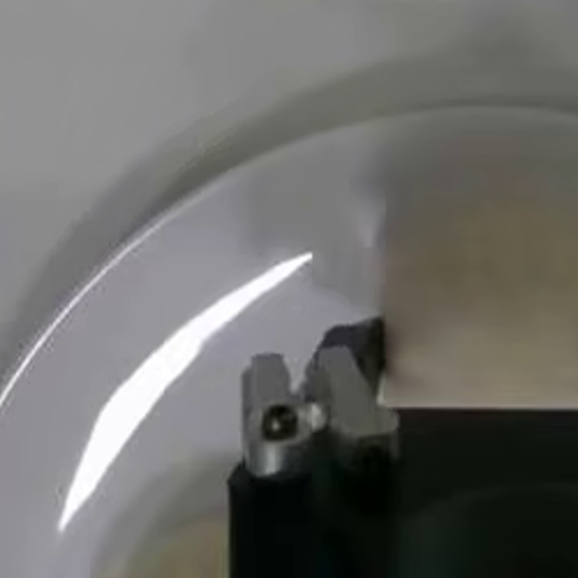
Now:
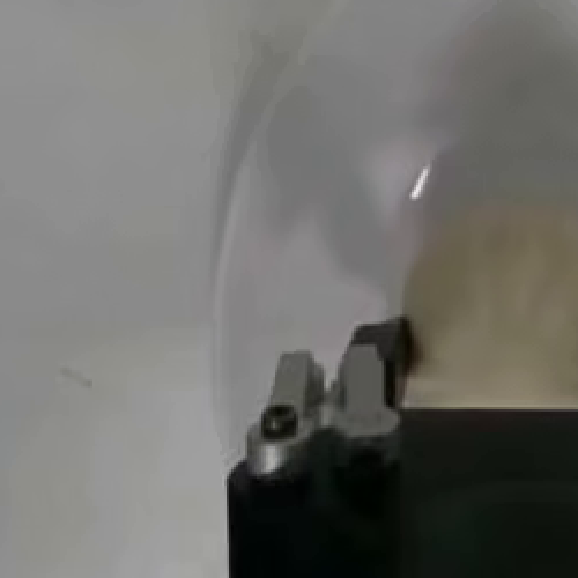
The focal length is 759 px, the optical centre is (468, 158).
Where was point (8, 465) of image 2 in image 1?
out of view
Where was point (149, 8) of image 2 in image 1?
out of view
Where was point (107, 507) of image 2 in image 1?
out of view
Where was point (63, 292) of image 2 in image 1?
out of view
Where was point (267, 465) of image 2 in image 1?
on the gripper
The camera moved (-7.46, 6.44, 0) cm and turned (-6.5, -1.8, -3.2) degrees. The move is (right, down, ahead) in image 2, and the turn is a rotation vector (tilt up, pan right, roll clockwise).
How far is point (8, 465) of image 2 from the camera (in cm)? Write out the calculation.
In image 1: out of view, so can't triangulate
Depth ~ 24.7 cm
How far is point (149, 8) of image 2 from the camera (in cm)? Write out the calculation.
In image 1: out of view, so can't triangulate
Depth ~ 24.5 cm
